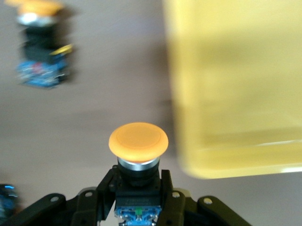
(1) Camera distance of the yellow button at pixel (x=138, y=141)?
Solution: approximately 12.1cm
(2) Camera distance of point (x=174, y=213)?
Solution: approximately 9.3cm
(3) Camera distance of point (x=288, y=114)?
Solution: approximately 22.2cm
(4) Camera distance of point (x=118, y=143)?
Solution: approximately 12.0cm
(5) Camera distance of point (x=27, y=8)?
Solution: approximately 16.5cm
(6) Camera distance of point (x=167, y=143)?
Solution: approximately 12.4cm
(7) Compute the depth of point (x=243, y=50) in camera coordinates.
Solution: approximately 19.0cm
